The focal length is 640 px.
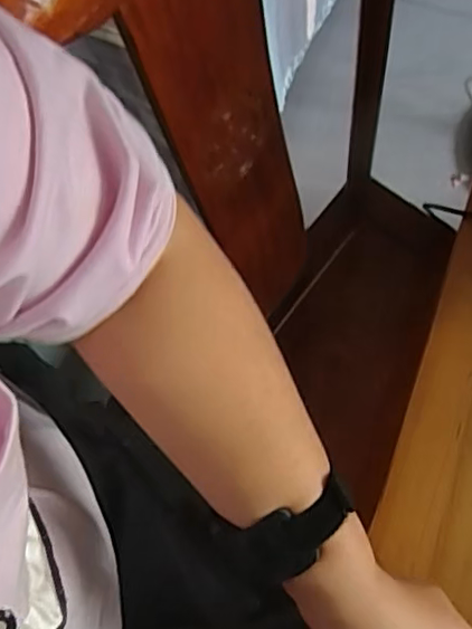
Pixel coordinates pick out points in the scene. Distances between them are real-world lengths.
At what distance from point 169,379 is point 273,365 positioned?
0.165ft

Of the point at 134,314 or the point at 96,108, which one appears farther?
the point at 134,314

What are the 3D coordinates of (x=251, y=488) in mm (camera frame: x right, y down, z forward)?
(8, 86, 314)

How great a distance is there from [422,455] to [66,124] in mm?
421

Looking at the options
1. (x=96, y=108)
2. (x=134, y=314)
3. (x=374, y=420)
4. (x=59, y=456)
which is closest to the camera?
(x=96, y=108)

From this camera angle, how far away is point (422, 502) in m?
0.530

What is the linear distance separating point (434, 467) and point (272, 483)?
27.7cm

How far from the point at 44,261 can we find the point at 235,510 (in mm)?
161

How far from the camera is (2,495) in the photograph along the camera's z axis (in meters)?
0.211

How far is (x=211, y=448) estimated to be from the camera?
12.17 inches

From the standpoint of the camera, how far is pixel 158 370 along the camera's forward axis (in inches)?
11.41

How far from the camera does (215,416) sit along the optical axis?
297 millimetres

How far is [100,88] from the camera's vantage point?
252 mm

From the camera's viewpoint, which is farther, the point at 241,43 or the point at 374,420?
the point at 374,420

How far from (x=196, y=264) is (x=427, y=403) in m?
0.331

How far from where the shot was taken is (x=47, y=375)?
0.479 metres

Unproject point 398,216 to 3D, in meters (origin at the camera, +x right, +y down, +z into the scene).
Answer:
(0.240, -0.142, 0.920)

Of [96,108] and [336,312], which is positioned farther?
[336,312]

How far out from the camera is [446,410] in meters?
0.545

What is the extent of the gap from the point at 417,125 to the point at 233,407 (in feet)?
4.548

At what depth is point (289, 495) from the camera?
31.4 cm

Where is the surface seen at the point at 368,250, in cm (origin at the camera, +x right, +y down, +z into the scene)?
(19.5, -9.1, 92.0)

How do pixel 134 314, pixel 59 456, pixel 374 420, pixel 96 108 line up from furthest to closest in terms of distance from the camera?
pixel 374 420 → pixel 59 456 → pixel 134 314 → pixel 96 108
